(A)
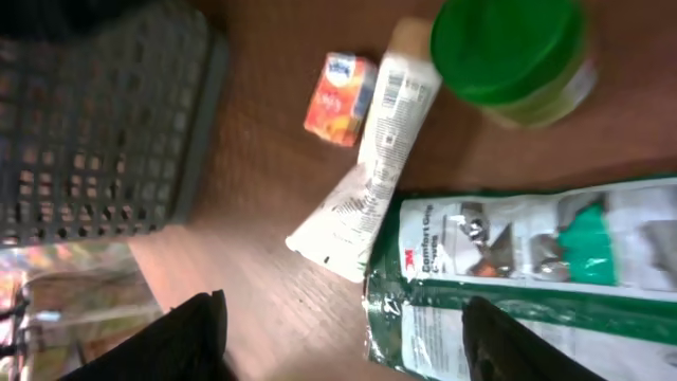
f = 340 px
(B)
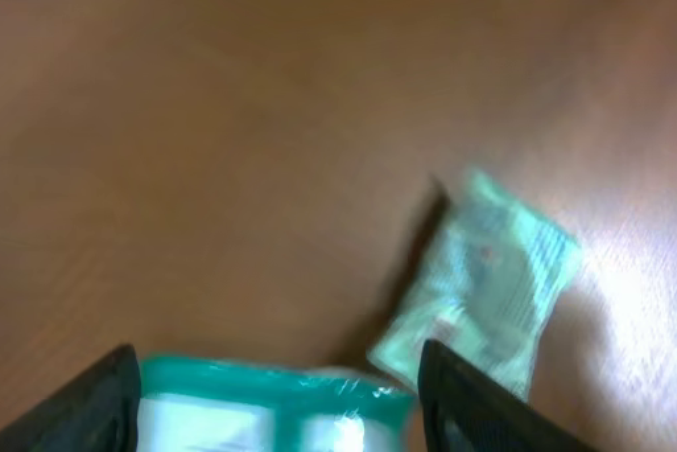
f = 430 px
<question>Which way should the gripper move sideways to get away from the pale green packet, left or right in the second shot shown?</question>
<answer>Left.</answer>
